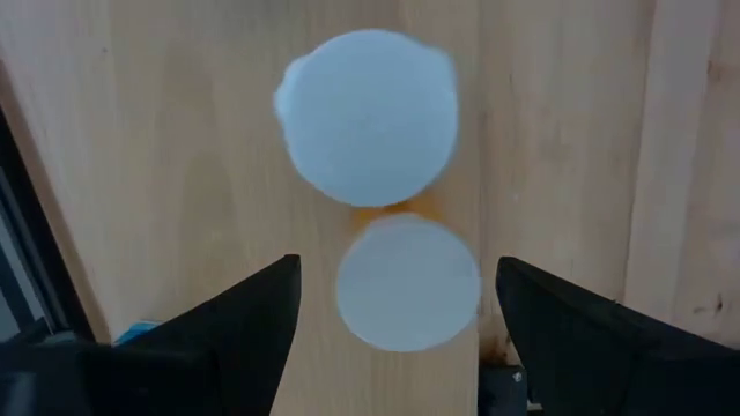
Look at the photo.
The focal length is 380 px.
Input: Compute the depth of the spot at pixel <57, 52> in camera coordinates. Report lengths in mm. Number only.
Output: 156
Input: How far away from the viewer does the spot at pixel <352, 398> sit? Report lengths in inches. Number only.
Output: 8.3
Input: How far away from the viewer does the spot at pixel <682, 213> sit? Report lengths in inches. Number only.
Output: 12.9
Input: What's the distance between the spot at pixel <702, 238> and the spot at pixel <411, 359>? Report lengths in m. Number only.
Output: 0.312
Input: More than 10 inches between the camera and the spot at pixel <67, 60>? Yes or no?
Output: No
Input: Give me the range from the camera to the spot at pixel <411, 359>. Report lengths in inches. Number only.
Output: 8.0
